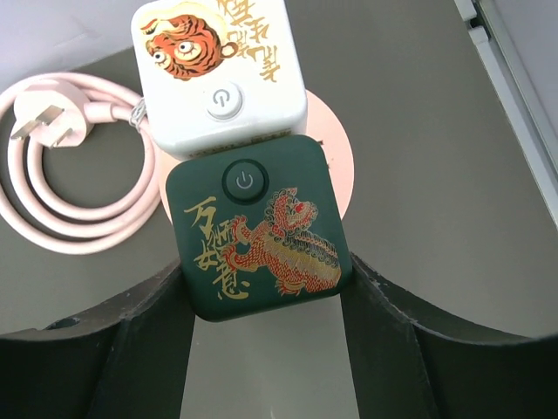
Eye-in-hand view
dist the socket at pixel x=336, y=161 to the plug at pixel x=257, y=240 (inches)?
3.1 in
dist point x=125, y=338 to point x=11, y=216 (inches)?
7.5 in
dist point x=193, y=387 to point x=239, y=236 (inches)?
5.1 in
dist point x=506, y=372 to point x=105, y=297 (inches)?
8.2 in
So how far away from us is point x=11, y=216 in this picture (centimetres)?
20.0 cm
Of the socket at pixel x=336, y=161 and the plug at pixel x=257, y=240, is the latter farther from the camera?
No
